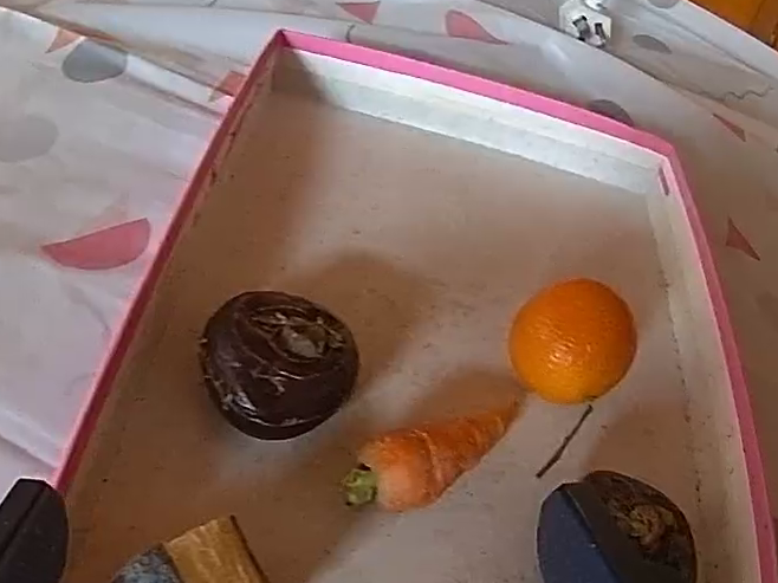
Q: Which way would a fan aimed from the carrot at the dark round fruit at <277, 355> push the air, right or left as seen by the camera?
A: left
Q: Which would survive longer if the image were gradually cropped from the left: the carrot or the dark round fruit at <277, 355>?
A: the carrot
